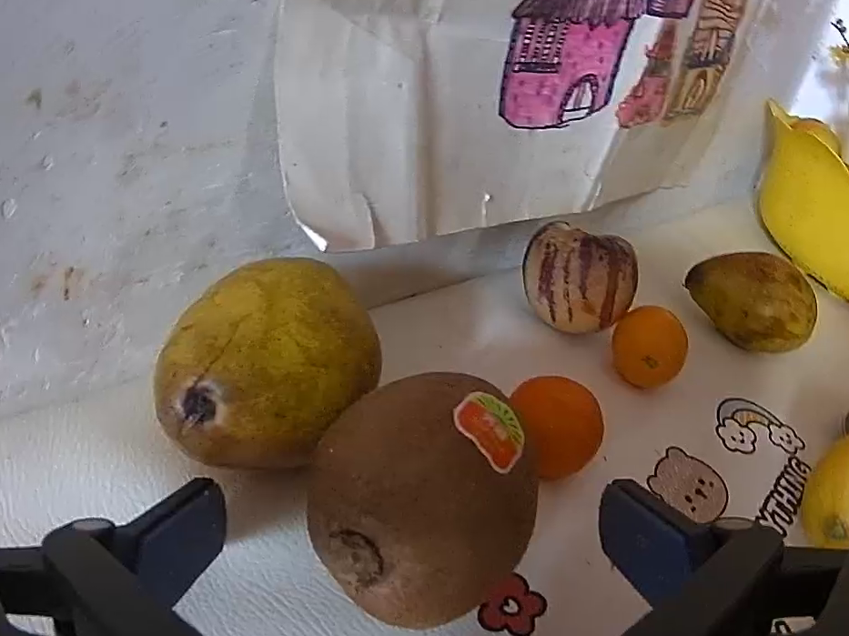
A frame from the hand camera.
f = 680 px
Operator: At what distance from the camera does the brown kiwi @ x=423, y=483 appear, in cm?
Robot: About 13.3 centimetres
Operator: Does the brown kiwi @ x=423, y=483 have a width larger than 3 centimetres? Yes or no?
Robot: Yes
